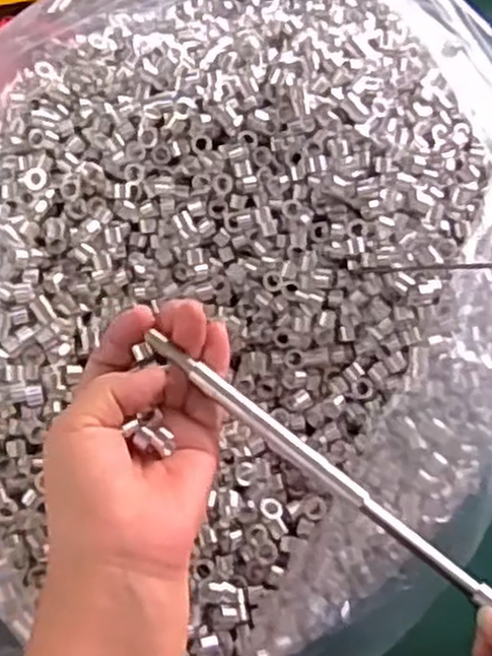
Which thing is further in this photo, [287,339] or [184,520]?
[287,339]

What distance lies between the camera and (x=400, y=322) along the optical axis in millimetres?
451

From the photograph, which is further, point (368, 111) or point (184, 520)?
point (368, 111)

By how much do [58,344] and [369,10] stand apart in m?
0.337

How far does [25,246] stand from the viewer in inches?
18.10

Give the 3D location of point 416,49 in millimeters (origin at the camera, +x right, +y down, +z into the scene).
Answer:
(117, -191, 538)

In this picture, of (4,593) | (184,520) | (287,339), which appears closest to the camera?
(184,520)

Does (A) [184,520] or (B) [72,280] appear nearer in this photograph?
(A) [184,520]

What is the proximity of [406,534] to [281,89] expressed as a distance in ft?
0.841

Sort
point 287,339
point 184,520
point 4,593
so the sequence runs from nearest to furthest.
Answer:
point 184,520
point 4,593
point 287,339

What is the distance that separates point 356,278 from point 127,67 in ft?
0.642

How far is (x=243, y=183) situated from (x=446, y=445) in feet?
0.610

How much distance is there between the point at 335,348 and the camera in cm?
46.7

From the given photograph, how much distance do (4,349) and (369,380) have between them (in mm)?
205

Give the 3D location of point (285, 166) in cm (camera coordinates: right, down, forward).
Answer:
(2.4, -9.6, 47.3)

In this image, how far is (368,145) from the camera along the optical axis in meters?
0.467

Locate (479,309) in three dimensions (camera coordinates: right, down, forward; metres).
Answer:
(0.130, -0.011, 0.449)

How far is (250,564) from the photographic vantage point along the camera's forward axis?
1.462ft

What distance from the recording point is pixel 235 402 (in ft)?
1.348

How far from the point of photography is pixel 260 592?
43.5 cm

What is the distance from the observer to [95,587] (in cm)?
35.1

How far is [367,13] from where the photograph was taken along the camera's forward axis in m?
0.577

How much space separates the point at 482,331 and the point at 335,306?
8.3 cm
